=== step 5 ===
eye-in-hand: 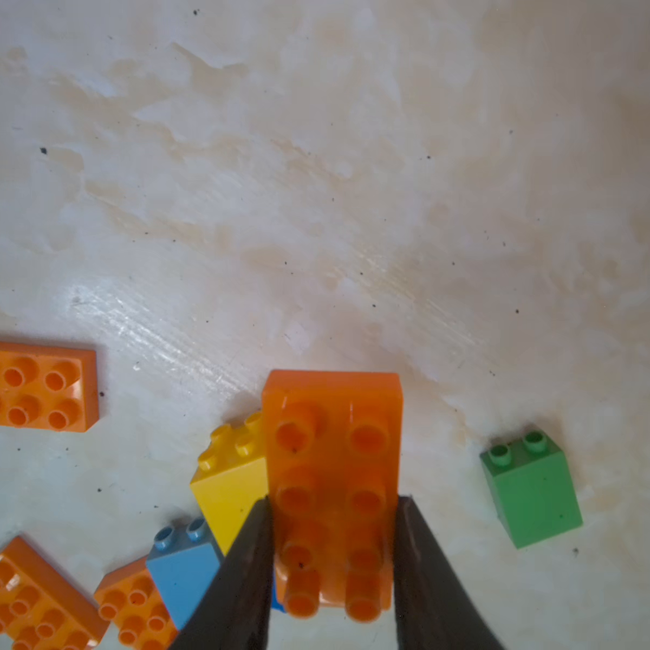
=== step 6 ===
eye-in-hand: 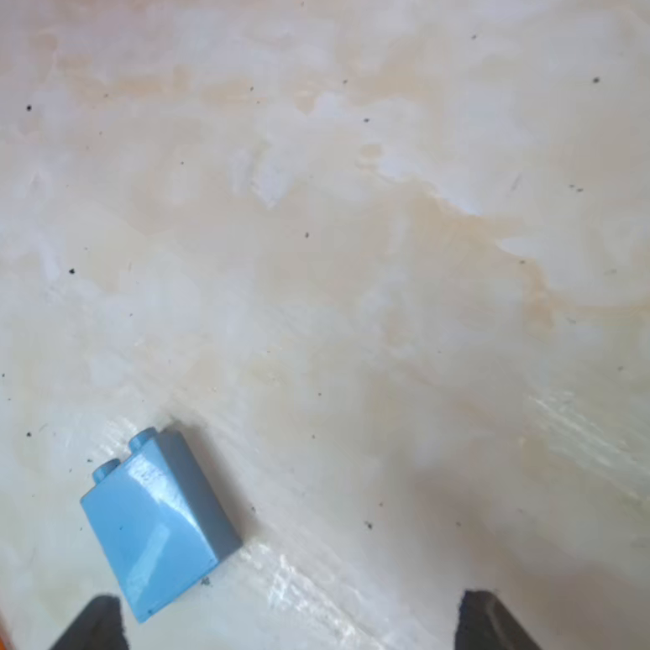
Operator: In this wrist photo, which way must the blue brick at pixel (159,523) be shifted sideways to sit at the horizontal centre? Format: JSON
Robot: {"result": "right"}
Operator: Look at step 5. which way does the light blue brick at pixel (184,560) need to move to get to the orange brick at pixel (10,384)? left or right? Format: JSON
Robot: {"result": "left"}
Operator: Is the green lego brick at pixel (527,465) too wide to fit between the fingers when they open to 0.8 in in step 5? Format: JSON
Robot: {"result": true}
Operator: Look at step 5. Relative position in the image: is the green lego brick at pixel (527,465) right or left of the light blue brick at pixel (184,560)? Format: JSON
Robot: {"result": "right"}
